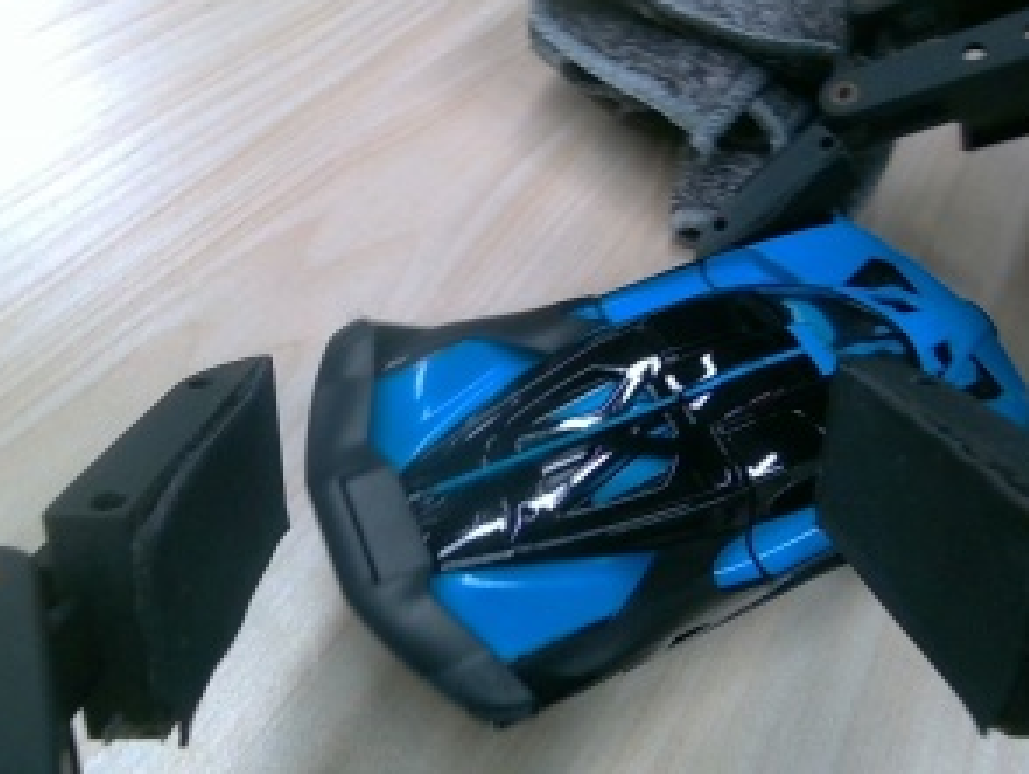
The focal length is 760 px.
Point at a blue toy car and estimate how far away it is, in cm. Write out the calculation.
Pixel: (565, 450)
Opposite edges: (595, 299), (740, 606)
Size in pixels = √((740 − 595)² + (606 − 299)²) = 340 px
Actual size ≈ 5.9 cm
Distance from the camera = focal length × actual size ÷ size in pixels = 760 × 5.9 ÷ 340 = 13.2 cm
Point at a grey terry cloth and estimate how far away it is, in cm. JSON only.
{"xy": [691, 22], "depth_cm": 19.1}
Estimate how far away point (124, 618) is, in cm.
6.4
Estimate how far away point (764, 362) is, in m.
0.136
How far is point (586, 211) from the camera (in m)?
0.201
